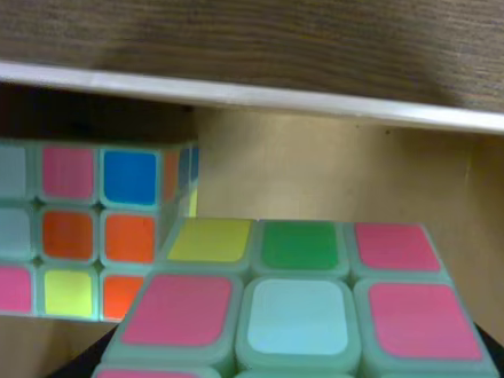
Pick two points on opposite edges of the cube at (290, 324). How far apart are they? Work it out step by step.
Physical size ≈ 2.1 cm
Endpoints: (240, 323), (357, 327)
Size in pixels = sqrt((357 - 240)^2 + (327 - 323)^2) = 117 px
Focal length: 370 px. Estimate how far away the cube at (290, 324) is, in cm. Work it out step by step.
Depth = focal length * physical size / size in pixels = 370 * 2.1 / 117 = 6.6 cm
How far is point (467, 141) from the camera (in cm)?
17.0
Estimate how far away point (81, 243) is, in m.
0.11
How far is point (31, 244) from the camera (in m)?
0.11
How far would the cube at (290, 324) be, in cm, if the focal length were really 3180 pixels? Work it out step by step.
Depth = focal length * physical size / size in pixels = 3180 * 2.1 / 117 = 57.1 cm
